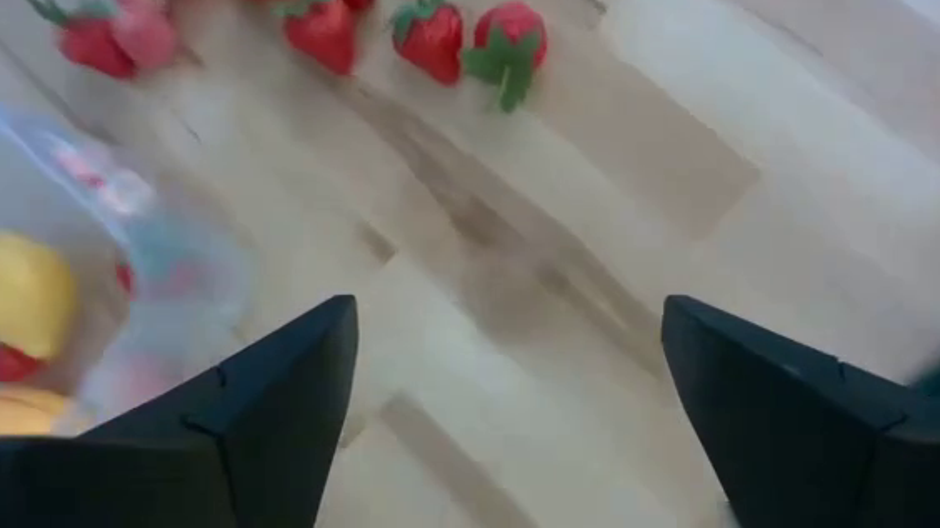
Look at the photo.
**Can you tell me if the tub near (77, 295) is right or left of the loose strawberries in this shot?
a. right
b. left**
b. left

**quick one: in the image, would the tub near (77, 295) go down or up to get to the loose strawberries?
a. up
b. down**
a. up

